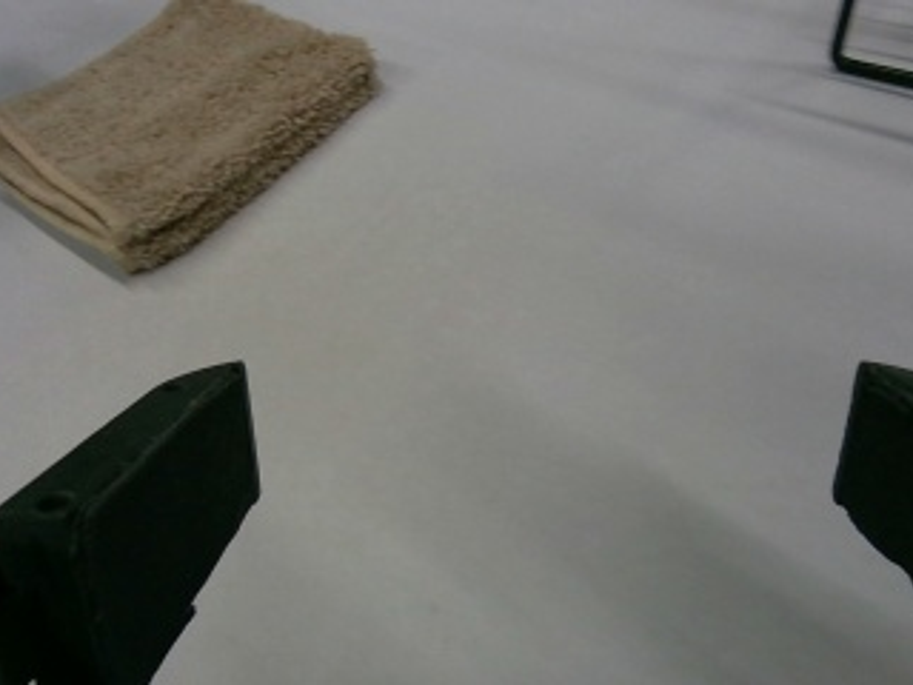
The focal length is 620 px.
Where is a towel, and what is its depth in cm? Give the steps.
Position in the image: (138, 149)
Edges: (35, 210), (335, 34)
Span in the image = √((335 - 35)² + (210 - 34)²) = 348 px
Actual span ≈ 13.4 cm
Distance = focal length × actual span / span in the image = 620 × 13.4 / 348 = 23.9 cm
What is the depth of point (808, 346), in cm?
15.4
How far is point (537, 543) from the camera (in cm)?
13.9
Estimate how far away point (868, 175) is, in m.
0.182
